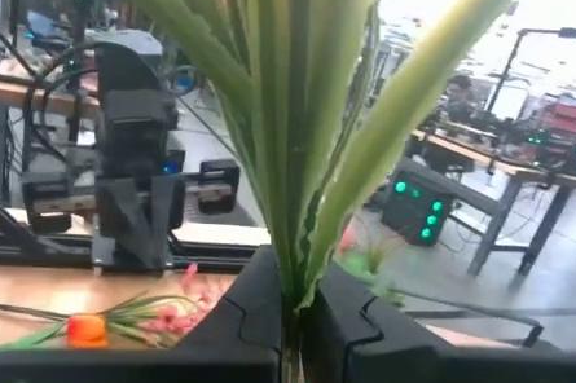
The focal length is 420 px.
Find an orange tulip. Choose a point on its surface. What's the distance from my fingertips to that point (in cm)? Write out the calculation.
Where the fingertips would meet: pixel (278, 267), depth: about 10.9 cm
Orange tulip: pixel (86, 325), depth: about 47.7 cm
Forward = object depth - fingertip depth = 47.7 - 10.9 = 36.8 cm
Right of the fingertips: about -18.4 cm
Down from the fingertips: about 12.9 cm
Straight-line distance = sqrt(forward^2 + right^2 + down^2) = sqrt(36.8^2 + (-18.4)^2 + 12.9^2) = 43.1 cm
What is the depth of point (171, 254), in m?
0.69
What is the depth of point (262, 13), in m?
0.07
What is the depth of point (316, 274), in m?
0.08
